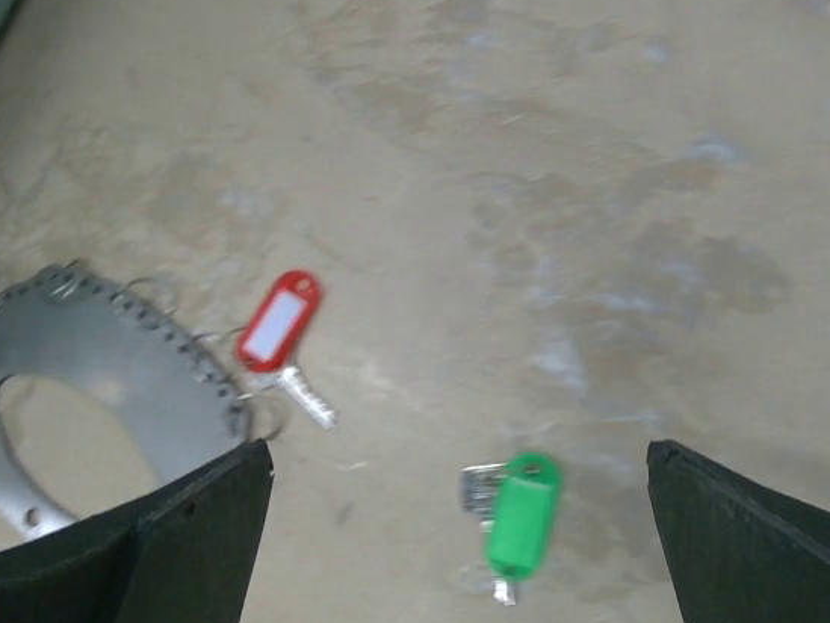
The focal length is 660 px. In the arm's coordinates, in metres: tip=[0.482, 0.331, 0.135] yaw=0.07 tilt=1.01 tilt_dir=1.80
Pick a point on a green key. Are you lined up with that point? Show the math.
Green key: pixel (532, 478)
Going straight down, the gripper lands at: (529, 443)
Error right in the image ≈ 0.002 m
Error up in the image ≈ -0.014 m
Image right, in the arm's axes = (cos(yaw), sin(yaw)) = (cos(0.07), sin(0.07)) = (0.998, 0.070)
Image up, in the arm's axes = (-sin(yaw), cos(yaw)) = (-0.070, 0.998)
Move = error right * image right + error up * image up = 0.002 * (0.998, 0.070) + (-0.014) * (-0.070, 0.998) = (0.003, -0.014) m
Target = tip + move = (0.482, 0.331) + (0.003, -0.014) = (0.485, 0.317) m
Length of the move = sqrt(0.003^2 + (-0.014)^2) = 0.014 m
Lined up (within 0.02 m)? 0.014 < 0.02, so yes
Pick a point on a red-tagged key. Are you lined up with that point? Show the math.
Red-tagged key: pixel (265, 342)
Going straight down, the gripper lands at: (529, 443)
Error right in the image ≈ -0.111 m
Error up in the image ≈ 0.042 m
Image right, in the arm's axes = (cos(yaw), sin(yaw)) = (cos(0.07), sin(0.07)) = (0.998, 0.070)
Image up, in the arm's axes = (-sin(yaw), cos(yaw)) = (-0.070, 0.998)
Move = error right * image right + error up * image up = -0.111 * (0.998, 0.070) + 0.042 * (-0.070, 0.998) = (-0.114, 0.034) m
Target = tip + move = (0.482, 0.331) + (-0.114, 0.034) = (0.368, 0.365) m
Length of the move = sqrt((-0.114)^2 + 0.034^2) = 0.119 m
Lined up (within 0.02 m)? 0.119 >= 0.02, so no
